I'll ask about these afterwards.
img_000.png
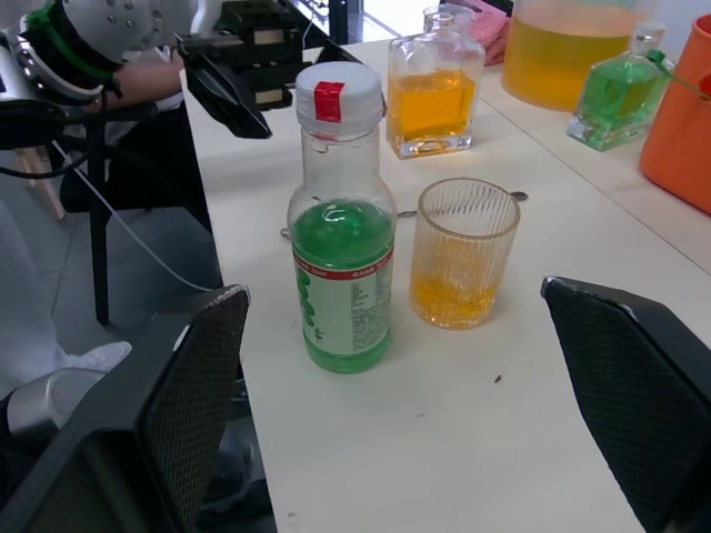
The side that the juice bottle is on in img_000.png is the right.
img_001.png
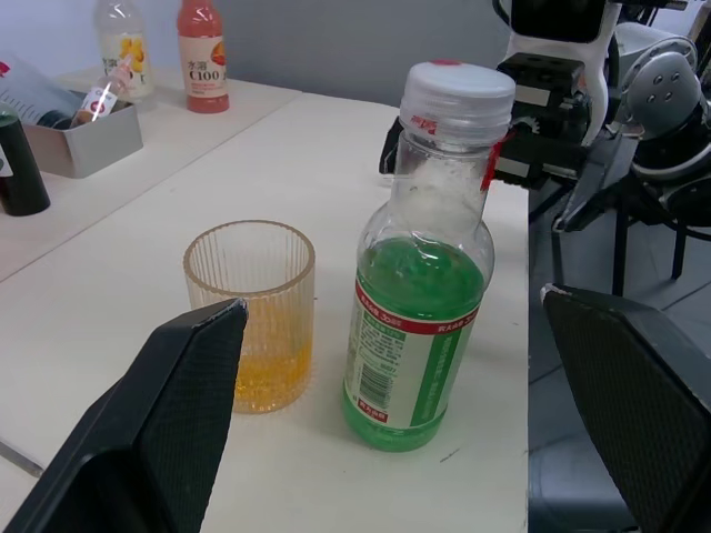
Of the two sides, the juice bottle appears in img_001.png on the left.
